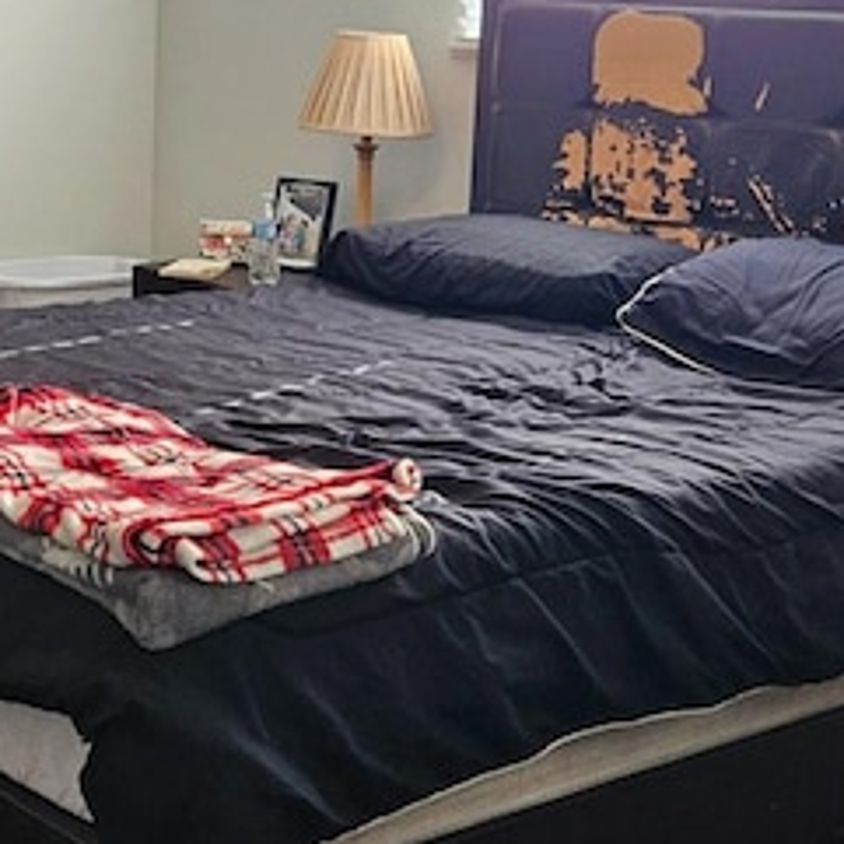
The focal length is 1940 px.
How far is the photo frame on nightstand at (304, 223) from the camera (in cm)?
497.3
